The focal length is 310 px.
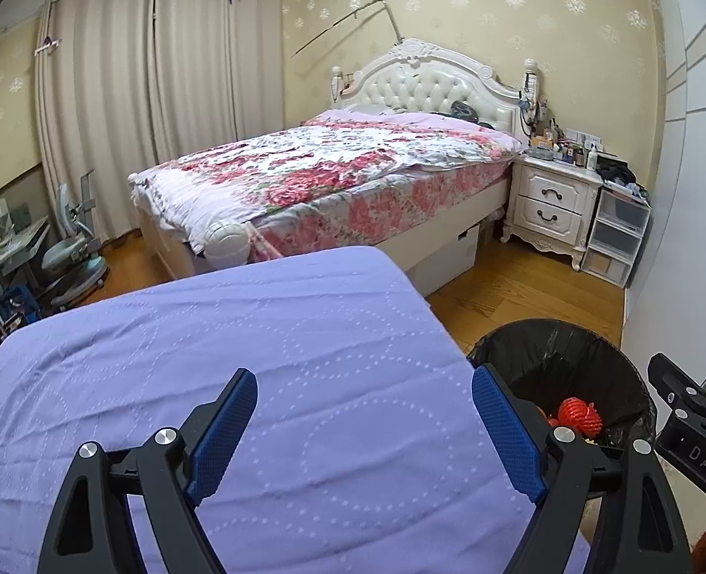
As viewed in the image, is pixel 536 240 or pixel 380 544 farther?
pixel 536 240

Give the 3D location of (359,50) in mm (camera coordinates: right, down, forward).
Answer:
(35, -2138, 2193)

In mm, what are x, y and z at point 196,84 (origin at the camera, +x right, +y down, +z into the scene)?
(-1412, -1791, 2054)

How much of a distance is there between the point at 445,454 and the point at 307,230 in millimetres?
592

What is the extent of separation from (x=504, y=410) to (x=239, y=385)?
3.52 inches

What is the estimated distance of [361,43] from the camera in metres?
2.141

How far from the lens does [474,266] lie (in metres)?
1.522

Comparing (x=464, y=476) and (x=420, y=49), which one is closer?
(x=464, y=476)

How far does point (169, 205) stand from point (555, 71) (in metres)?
2.187

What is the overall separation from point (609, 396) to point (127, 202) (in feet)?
10.060

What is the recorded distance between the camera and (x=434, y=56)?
173.2 centimetres

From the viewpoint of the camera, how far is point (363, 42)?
2.125 metres

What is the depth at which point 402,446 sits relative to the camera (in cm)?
18.6

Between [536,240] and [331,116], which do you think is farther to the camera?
[331,116]

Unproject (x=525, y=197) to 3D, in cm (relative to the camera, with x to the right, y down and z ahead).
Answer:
(96.7, -50.5, 149.3)

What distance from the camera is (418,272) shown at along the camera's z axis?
3.974 feet

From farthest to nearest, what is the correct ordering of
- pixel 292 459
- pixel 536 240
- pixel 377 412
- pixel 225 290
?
pixel 536 240 > pixel 225 290 > pixel 377 412 > pixel 292 459

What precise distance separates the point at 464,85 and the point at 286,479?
91.03 inches

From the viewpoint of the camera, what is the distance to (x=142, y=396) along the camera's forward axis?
223 mm

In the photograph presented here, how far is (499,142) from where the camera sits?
132.0cm

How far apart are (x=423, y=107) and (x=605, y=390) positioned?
2.263 m

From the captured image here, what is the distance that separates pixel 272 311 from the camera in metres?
0.319

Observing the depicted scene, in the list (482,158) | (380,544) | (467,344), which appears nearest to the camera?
(380,544)
